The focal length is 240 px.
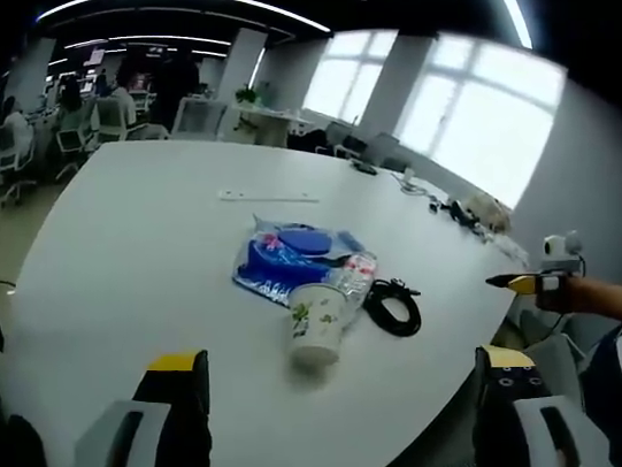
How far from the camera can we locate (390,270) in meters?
0.489

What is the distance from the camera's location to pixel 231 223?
1.545 ft

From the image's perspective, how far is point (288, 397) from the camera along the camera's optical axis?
0.701ft

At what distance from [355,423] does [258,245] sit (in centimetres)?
27.9

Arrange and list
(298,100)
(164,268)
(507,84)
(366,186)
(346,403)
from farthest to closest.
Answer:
(298,100) → (507,84) → (366,186) → (164,268) → (346,403)

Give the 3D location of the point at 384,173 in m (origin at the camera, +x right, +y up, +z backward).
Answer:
(0.460, 0.388, -1.465)

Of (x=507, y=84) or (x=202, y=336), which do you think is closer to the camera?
(x=202, y=336)

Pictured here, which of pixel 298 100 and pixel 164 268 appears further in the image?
pixel 298 100

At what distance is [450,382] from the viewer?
0.264 metres

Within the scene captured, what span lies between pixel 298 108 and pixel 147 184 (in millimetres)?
4582

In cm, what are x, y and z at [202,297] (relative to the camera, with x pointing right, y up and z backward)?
(-14.7, -8.3, -29.7)

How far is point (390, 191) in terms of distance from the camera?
3.582ft

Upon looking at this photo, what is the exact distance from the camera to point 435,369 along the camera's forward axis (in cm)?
28.3

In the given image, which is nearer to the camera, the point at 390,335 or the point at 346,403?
the point at 346,403

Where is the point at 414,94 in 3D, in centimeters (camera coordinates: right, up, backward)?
(123.5, 176.2, -248.8)

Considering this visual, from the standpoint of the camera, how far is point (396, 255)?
0.556 meters

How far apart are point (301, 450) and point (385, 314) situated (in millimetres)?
239

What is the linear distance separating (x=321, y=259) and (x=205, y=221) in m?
0.239

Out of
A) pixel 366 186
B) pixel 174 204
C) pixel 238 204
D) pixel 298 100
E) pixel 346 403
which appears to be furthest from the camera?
pixel 298 100

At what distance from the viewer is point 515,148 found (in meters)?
1.657

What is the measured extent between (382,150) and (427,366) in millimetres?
2198

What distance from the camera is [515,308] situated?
1533 millimetres

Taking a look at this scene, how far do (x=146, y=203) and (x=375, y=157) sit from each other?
7.017 ft
